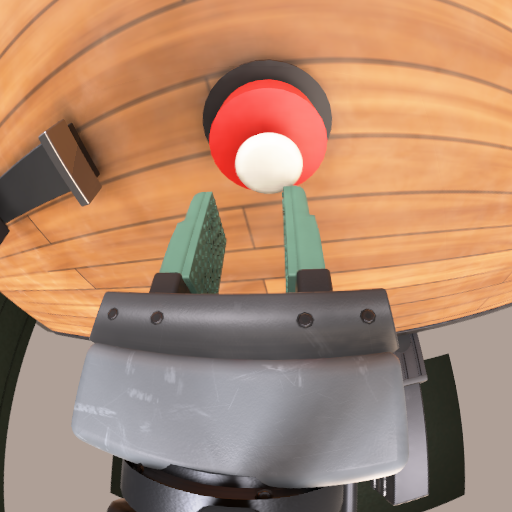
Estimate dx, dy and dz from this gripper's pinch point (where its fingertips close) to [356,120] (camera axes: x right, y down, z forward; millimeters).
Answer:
(78, -80, 22)

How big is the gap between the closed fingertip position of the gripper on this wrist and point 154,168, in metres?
0.118

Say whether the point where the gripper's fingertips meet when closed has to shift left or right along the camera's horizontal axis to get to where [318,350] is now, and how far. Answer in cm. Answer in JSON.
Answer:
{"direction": "right", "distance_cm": 1.8}

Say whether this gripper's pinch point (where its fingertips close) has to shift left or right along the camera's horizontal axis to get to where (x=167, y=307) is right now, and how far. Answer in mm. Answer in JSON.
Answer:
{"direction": "left", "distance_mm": 25}

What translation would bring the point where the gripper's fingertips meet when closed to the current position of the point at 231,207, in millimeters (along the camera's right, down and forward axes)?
(-21, -24, 93)

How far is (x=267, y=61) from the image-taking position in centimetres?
11.5

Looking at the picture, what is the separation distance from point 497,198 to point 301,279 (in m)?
0.304

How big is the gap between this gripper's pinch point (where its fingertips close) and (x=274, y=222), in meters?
0.109

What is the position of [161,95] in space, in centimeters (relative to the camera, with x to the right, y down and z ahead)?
(-6.9, -11.6, 14.0)

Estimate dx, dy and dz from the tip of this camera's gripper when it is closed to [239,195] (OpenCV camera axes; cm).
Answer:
(-1.2, -3.3, 8.3)

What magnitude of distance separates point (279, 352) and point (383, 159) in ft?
0.615

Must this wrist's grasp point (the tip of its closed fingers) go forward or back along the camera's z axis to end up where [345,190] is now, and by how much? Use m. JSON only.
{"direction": "forward", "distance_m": 0.073}

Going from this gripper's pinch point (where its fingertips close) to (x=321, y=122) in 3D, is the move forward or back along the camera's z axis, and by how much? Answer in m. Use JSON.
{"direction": "back", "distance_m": 0.018}

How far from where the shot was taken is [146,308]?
0.070m

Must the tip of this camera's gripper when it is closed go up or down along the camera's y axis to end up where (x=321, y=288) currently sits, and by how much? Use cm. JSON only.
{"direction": "down", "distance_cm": 3.2}

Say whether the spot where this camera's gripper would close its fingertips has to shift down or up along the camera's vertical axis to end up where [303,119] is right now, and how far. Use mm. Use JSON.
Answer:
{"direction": "up", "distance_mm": 49}

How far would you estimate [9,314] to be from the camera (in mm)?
2445

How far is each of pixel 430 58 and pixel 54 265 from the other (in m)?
0.537

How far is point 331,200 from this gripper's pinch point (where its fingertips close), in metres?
0.113

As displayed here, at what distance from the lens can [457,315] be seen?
1.404 ft
